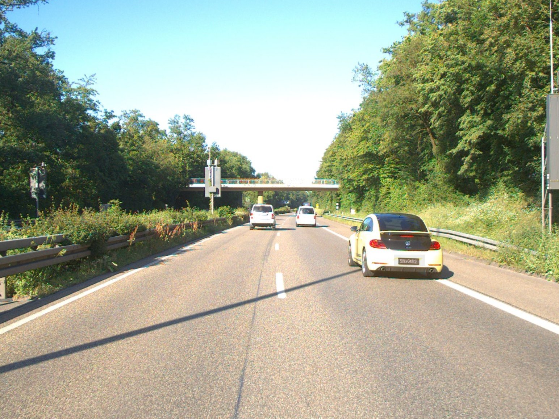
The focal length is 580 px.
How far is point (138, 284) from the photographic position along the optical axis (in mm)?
11358

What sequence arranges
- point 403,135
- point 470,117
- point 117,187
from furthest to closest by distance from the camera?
point 117,187, point 403,135, point 470,117

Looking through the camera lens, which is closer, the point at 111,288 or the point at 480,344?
the point at 480,344

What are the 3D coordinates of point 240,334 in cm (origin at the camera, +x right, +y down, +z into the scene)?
(-47, 145, 710)

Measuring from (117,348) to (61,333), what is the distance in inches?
41.7

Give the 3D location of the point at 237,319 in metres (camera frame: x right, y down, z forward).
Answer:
(-0.58, 1.46, 8.10)

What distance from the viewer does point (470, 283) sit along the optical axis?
13.0 metres

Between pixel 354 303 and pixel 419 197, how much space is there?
3670cm

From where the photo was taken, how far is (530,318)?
8.77m

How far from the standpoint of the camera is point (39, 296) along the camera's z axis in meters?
9.74

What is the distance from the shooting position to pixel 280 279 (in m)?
12.8

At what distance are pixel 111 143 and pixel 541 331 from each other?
60.5m

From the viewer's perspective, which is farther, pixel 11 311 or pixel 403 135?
pixel 403 135

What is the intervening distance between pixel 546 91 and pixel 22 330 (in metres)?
17.5

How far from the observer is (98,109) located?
215 feet

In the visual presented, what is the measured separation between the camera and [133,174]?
74437 mm

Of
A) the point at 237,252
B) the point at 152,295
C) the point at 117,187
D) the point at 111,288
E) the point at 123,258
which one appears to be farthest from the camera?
the point at 117,187

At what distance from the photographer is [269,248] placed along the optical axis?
22361 millimetres

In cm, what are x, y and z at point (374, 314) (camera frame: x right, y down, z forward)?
(140, 148, 872)

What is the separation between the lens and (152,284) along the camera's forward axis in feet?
37.7

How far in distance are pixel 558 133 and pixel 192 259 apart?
1155 centimetres

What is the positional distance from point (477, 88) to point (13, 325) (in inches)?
1057
